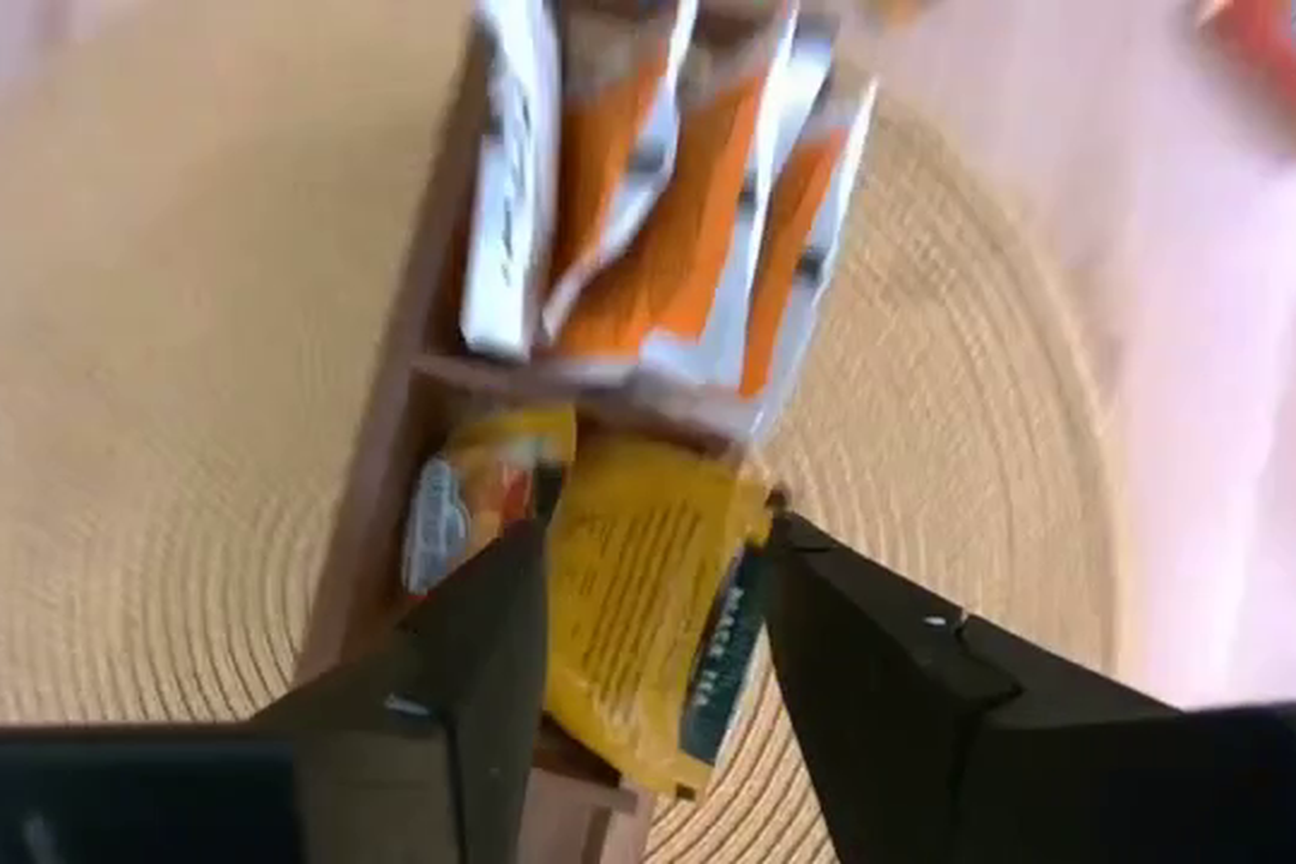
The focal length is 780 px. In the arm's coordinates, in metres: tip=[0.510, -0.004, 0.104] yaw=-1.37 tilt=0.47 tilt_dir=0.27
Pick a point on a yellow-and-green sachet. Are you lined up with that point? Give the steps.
Yellow-and-green sachet: at (661, 613)
Going straight down, the gripper lands at: (659, 547)
Gap right in the image ≈ 0.001 m
Gap up in the image ≈ -0.012 m
Image right, in the arm's axes = (cos(yaw), sin(yaw)) = (cos(-1.37), sin(-1.37)) = (0.199, -0.980)
Image up, in the arm's axes = (-sin(yaw), cos(yaw)) = (0.980, 0.199)
Move = gap right · image right + gap up · image up = 0.001 · (0.199, -0.980) + (-0.012) · (0.980, 0.199) = (-0.012, -0.003) m
Goal = tip + move = (0.510, -0.004) + (-0.012, -0.003) = (0.498, -0.007) m
Length of the move = √((-0.012)² + (-0.003)²) = 0.012 m
Lined up (within 0.02 m)? 0.012 < 0.02, so yes
